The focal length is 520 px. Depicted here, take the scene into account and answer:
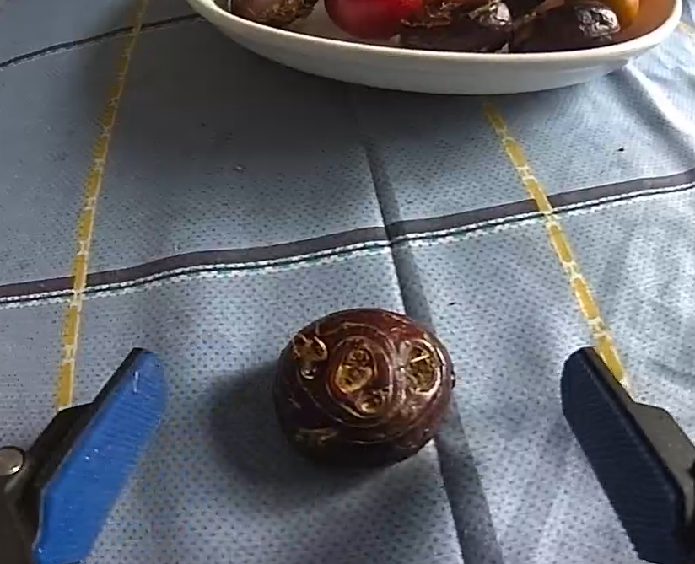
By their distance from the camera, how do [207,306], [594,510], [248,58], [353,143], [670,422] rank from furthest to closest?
[248,58] > [353,143] > [207,306] > [594,510] > [670,422]

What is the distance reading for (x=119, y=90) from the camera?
21.4 cm

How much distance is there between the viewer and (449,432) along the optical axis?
0.414 feet

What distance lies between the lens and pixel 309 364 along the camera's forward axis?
117mm

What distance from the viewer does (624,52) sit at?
0.151 m

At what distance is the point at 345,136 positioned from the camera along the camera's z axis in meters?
0.186

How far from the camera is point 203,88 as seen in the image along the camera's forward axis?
0.687ft

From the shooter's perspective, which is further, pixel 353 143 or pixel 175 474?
pixel 353 143

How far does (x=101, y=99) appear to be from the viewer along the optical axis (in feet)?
0.694

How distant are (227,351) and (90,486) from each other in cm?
6.7

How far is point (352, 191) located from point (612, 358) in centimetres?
9.9

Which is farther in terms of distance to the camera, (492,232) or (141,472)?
(492,232)

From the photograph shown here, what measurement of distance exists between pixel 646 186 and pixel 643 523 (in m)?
0.137

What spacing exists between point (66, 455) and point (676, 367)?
0.152 meters

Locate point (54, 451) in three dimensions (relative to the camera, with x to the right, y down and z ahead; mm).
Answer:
(-49, 30, 74)

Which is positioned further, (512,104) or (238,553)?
(512,104)

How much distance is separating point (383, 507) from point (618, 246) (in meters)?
0.109

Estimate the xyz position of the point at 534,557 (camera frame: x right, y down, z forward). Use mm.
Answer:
(43, 68, 106)

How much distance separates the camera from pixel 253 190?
0.573ft

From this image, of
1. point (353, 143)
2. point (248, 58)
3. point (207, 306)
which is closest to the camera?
point (207, 306)

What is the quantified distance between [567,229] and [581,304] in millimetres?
28

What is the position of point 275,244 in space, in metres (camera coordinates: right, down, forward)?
(-0.023, -0.012, 0.163)

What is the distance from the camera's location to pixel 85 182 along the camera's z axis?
18.3 centimetres
